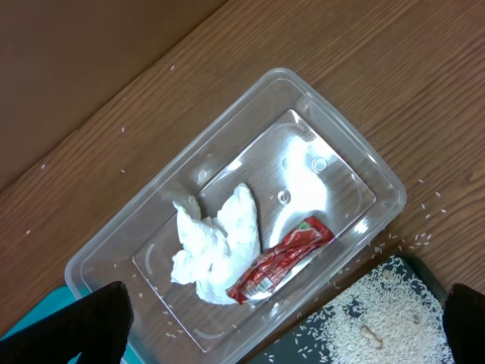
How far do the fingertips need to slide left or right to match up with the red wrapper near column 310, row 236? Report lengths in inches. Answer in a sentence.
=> Measured sideways from the fingers, the position of the red wrapper near column 310, row 236 is 1.1in to the right.
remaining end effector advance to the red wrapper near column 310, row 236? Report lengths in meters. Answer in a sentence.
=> The forward distance from the fingertips along the approach axis to the red wrapper near column 310, row 236 is 0.253m.
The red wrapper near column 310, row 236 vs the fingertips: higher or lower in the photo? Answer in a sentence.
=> In the photo, the red wrapper near column 310, row 236 appears higher than the fingertips.
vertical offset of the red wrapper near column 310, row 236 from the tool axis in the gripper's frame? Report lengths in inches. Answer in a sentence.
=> For the arm to point straight at the red wrapper near column 310, row 236, its up/down shift in the gripper's own frame is 5.9in down.
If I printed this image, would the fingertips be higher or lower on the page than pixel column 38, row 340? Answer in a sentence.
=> The fingertips are higher in the image.
